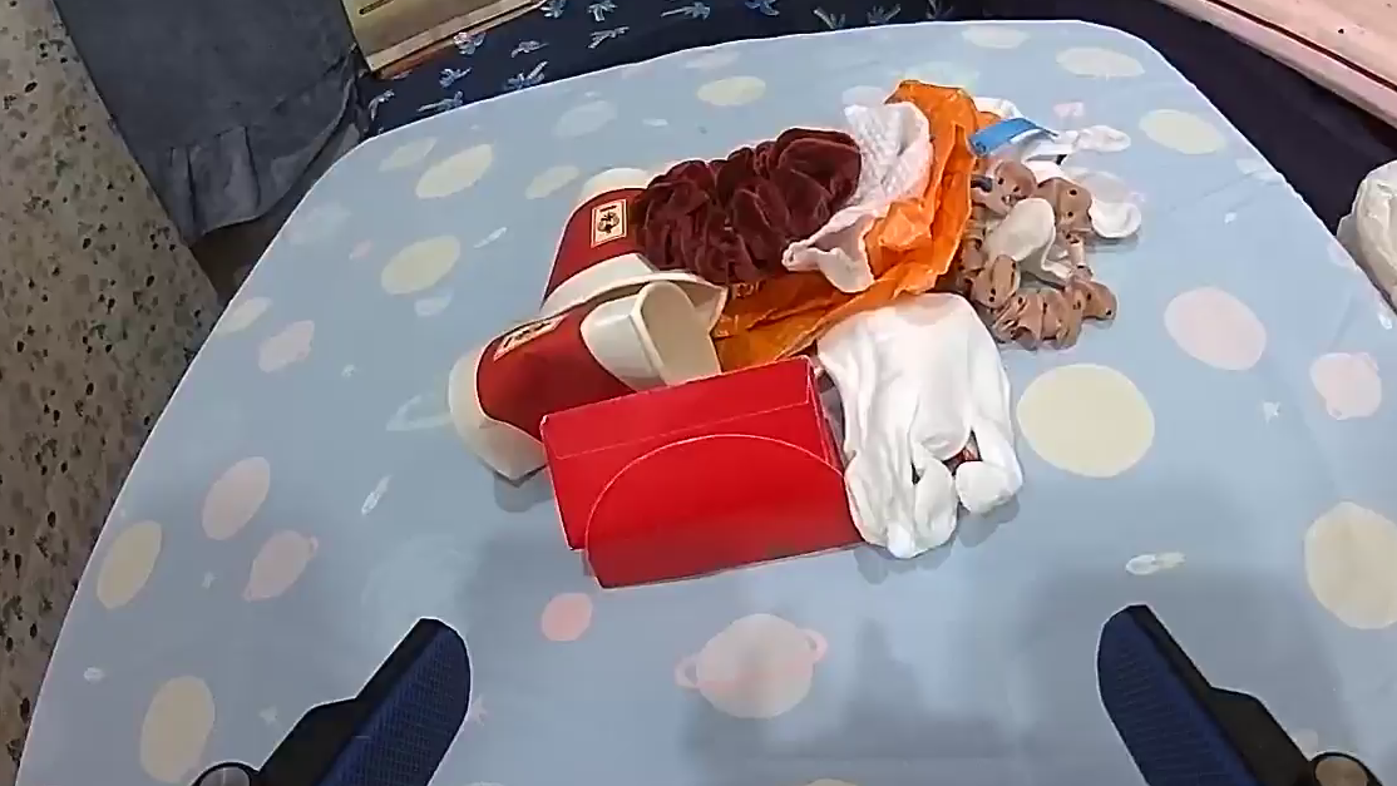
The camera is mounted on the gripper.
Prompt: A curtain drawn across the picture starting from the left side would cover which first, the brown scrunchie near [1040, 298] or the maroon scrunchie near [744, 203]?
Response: the maroon scrunchie

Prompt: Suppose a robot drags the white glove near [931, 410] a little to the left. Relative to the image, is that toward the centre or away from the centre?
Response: toward the centre

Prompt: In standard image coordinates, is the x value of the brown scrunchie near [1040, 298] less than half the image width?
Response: no

